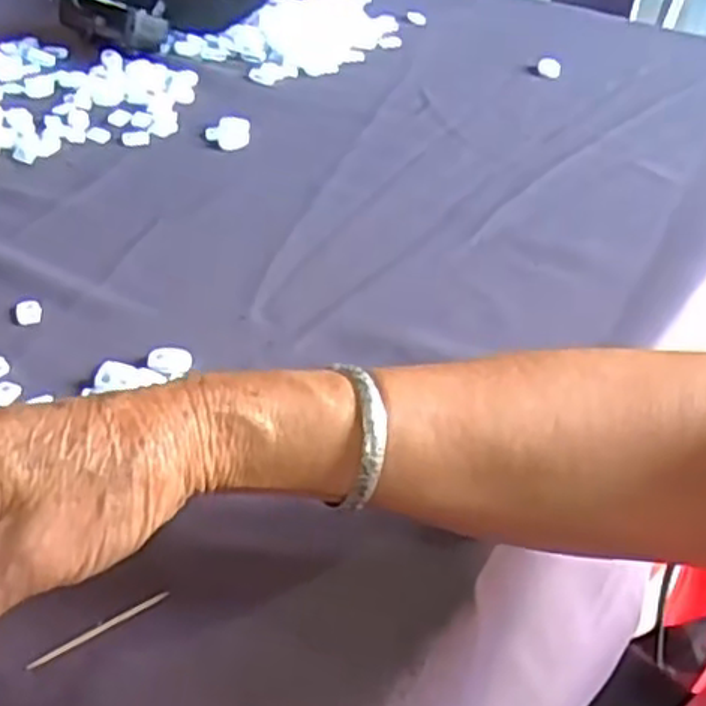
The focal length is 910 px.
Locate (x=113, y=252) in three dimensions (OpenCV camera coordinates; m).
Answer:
(-0.147, -0.060, 0.555)

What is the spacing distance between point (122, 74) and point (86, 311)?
0.30 meters

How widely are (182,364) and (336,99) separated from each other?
0.34 meters

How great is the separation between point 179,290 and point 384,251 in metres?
0.13

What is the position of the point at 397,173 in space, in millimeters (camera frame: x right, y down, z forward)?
(30, -123, 646)

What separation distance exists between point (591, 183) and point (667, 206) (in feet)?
0.17

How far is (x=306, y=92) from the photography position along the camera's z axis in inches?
29.38

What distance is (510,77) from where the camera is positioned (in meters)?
0.78

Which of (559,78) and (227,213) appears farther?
(559,78)

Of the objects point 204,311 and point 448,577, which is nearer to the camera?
point 448,577

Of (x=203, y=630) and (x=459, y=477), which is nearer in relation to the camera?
(x=459, y=477)

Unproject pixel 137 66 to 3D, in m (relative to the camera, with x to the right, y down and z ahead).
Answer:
(-0.173, -0.227, 0.742)

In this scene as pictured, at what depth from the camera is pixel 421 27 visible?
2.831 feet

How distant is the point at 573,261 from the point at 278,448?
1.037ft

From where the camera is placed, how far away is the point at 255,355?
0.49 m

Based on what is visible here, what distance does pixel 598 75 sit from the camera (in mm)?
755

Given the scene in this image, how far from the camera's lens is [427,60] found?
801mm

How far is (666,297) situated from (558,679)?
23.8cm

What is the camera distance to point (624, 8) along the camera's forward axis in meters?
1.92

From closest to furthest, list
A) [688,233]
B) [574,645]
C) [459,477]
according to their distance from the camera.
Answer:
[459,477] < [574,645] < [688,233]

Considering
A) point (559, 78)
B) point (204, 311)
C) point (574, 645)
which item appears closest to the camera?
point (574, 645)

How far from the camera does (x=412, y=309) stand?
524 mm

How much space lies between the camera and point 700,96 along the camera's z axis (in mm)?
762
